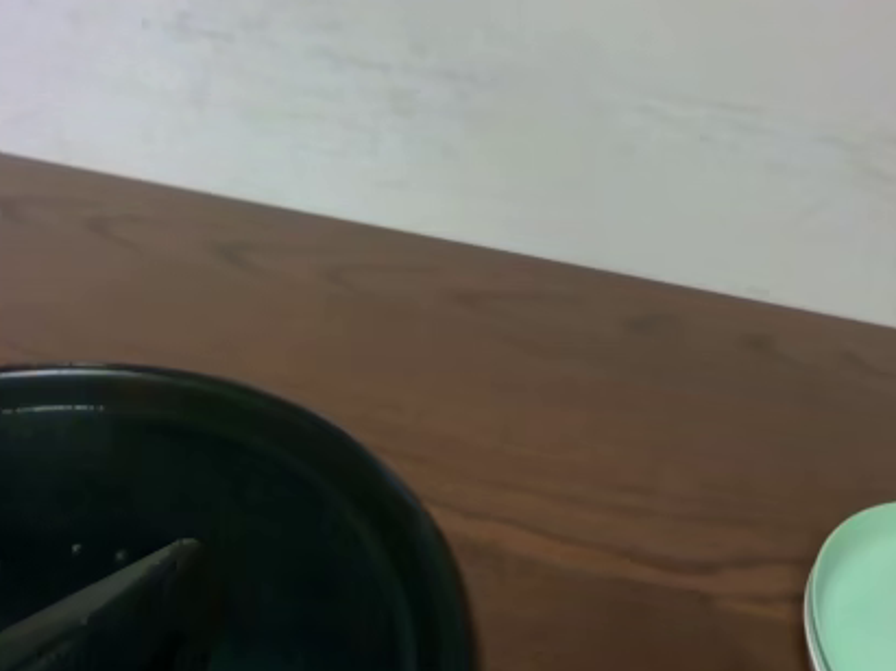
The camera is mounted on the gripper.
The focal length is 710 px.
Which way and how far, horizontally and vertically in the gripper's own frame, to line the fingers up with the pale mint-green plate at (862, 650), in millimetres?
It's 130mm to the right and 171mm down.
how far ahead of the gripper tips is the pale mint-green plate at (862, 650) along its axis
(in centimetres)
Still 14.6cm.
